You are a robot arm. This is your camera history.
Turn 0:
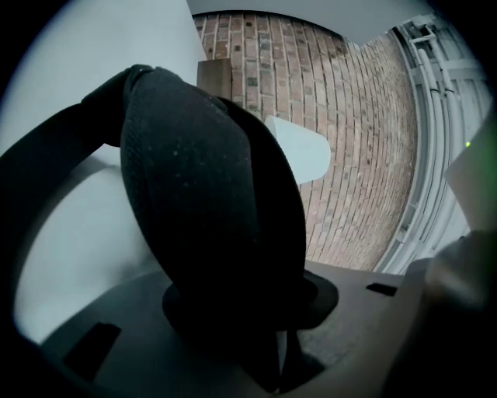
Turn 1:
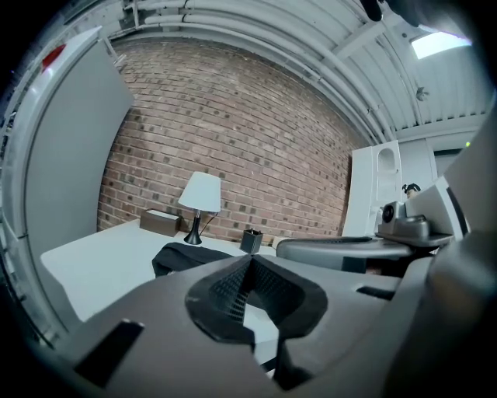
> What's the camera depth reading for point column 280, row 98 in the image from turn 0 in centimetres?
37
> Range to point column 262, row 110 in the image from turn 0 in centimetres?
39
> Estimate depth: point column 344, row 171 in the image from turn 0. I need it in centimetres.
49
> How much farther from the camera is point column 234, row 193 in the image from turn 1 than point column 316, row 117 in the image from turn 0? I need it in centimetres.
37
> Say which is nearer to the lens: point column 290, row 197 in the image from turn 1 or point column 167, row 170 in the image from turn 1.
point column 167, row 170 in the image from turn 1
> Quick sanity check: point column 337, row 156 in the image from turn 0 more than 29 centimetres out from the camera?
yes
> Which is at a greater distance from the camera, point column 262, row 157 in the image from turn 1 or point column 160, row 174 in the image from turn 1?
point column 262, row 157 in the image from turn 1
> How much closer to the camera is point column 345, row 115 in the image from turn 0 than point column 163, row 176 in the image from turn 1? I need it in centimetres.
23
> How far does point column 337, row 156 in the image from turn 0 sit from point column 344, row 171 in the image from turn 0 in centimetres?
9
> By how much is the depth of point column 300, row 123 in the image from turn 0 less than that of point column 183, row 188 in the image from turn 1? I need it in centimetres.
26
